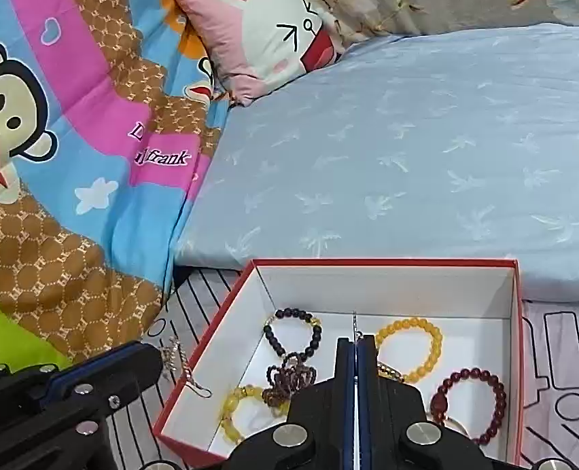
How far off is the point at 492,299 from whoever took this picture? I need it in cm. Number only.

30.5

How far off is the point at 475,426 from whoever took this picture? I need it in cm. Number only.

24.9

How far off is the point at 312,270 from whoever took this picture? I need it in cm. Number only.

36.0

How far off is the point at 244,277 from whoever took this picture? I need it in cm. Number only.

36.9

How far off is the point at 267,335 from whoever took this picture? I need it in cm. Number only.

38.0

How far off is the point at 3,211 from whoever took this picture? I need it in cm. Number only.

40.5

